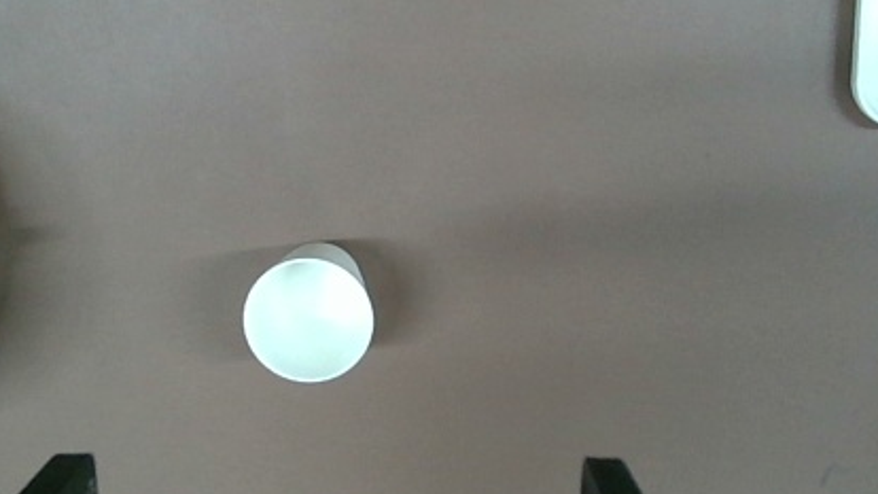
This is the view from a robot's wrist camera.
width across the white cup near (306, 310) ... 8.1 cm
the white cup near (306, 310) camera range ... 49.3 cm
